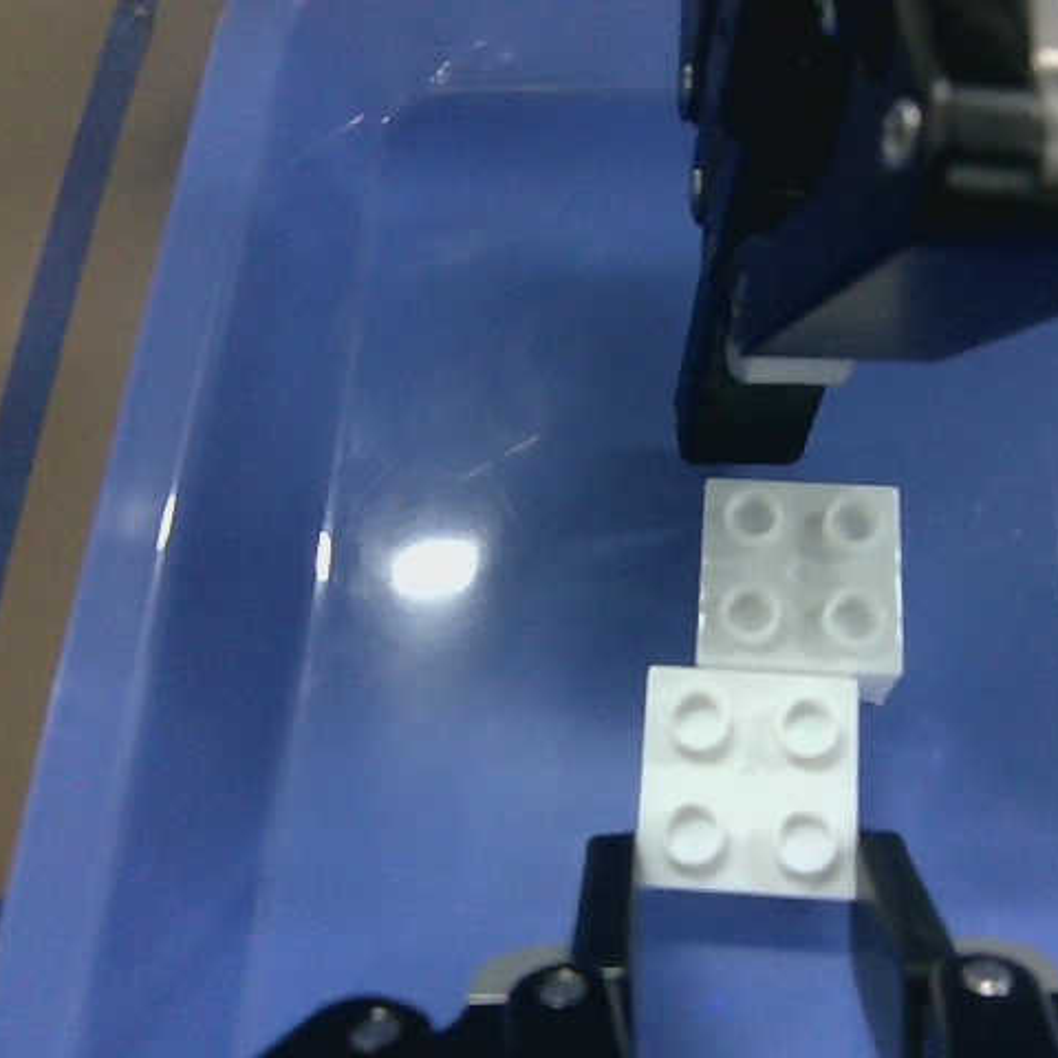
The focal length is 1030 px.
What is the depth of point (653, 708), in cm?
15.5
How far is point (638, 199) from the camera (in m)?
0.216
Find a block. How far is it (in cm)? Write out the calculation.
Location: (748, 787)
Endpoints: (744, 894), (757, 672)
Apparent span = √((757 - 744)² + (894 - 672)²) = 222 px
Actual span ≈ 3.2 cm
Distance from the camera = focal length · actual span / apparent span = 1030 · 3.2 / 222 = 14.8 cm
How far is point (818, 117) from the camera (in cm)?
11.5
